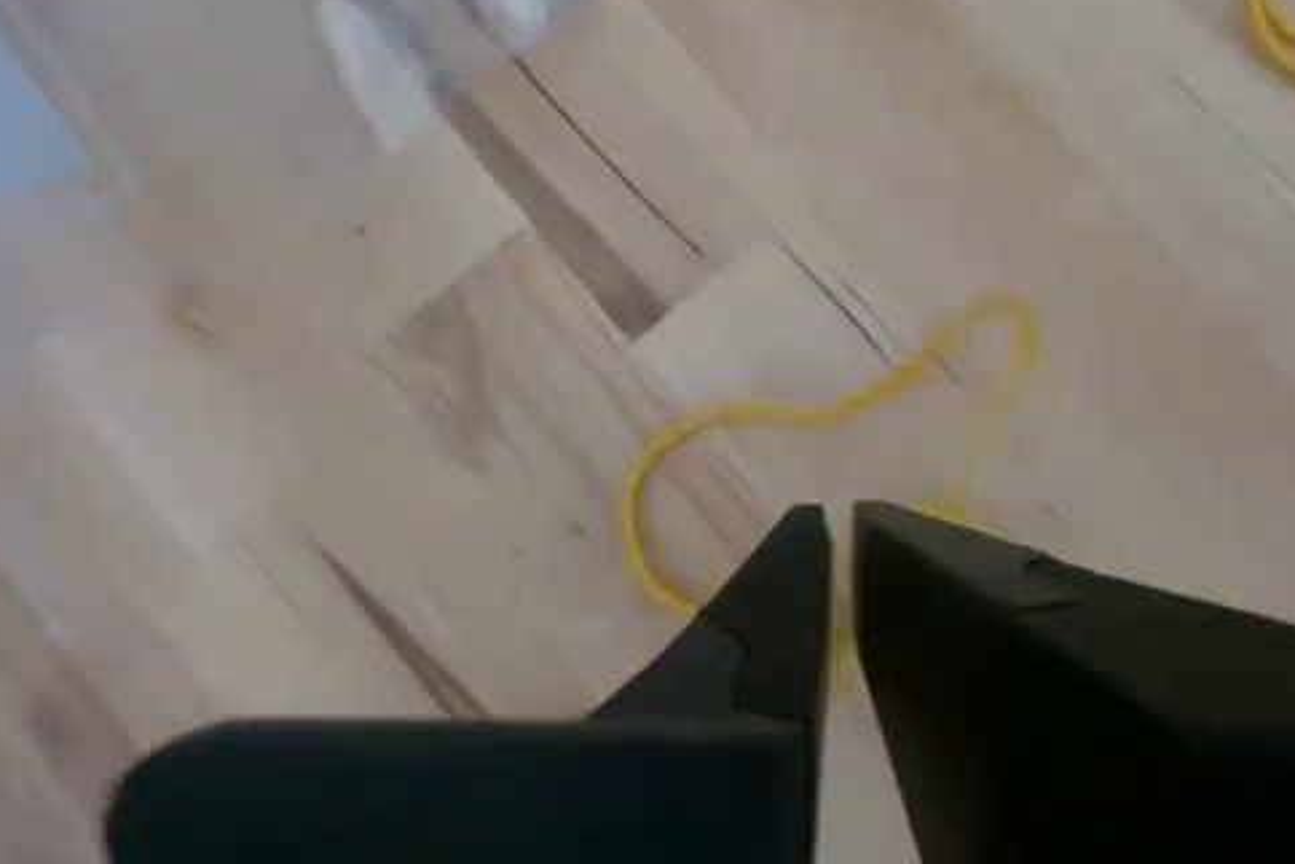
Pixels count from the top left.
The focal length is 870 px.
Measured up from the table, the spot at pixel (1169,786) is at 115 mm.
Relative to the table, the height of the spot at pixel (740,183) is 0 mm.
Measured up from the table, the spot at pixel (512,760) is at 127 mm.
